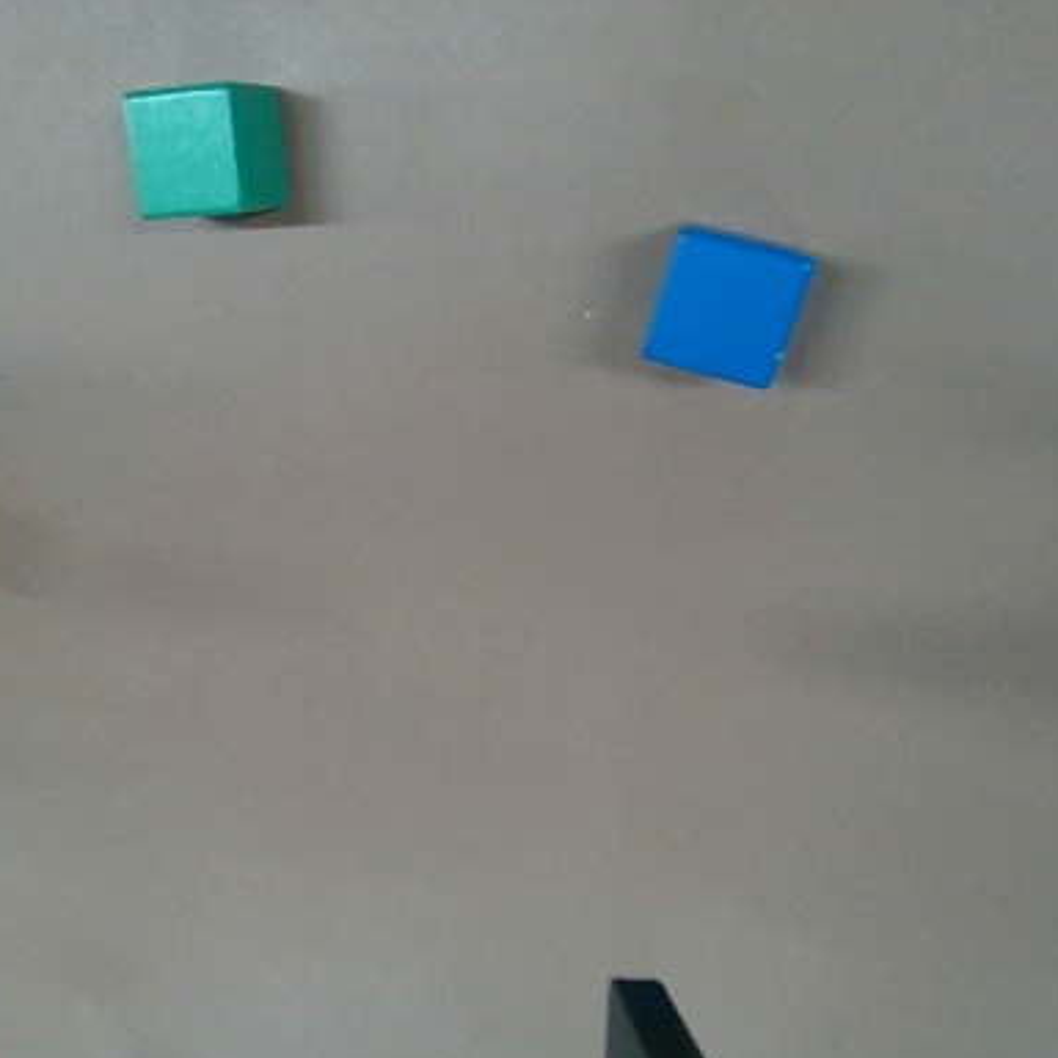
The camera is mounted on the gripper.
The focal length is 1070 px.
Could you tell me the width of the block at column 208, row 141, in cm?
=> 6.4
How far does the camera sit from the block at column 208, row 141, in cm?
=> 42.6
